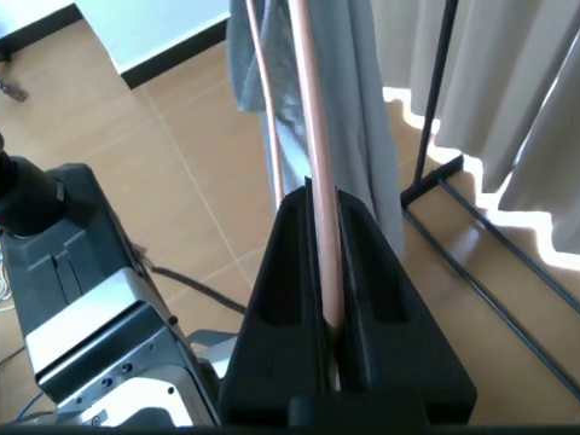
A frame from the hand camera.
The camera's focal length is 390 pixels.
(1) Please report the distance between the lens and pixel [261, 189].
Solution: Approximately 136.6cm
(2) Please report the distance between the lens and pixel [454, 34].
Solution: Approximately 101.1cm
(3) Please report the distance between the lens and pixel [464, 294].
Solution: Approximately 106.9cm
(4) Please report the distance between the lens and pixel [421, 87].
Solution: Approximately 125.9cm
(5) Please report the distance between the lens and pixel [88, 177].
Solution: Approximately 51.9cm
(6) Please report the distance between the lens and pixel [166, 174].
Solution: Approximately 149.4cm
